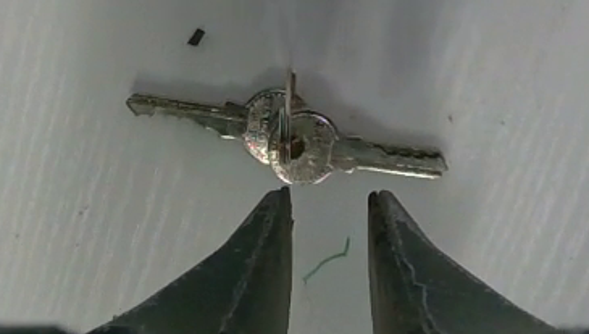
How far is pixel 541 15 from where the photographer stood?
16.1 centimetres

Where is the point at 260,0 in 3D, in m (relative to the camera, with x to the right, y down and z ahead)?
(-0.008, -0.039, 0.162)

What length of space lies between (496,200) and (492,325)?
0.104m

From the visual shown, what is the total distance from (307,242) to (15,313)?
0.081 metres

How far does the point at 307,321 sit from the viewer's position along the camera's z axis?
0.630 ft

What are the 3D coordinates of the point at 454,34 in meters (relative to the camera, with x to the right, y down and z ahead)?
(0.038, -0.032, 0.163)

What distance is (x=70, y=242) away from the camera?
18.5 centimetres

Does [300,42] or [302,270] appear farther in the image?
[302,270]

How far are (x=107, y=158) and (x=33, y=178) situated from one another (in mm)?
20

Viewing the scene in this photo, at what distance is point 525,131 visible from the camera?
171 mm

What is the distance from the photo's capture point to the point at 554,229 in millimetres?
181

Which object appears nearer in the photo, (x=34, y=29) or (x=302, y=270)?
(x=34, y=29)

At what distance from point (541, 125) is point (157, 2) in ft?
0.321

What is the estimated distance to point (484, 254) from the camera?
184 mm

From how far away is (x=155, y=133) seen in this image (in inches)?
6.85

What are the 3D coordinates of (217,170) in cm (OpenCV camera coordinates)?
(-1.9, 0.1, 17.7)

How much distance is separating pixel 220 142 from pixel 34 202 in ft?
0.165

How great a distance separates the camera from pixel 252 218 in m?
0.126

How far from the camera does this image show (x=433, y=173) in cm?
17.5

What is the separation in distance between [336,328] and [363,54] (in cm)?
7.6
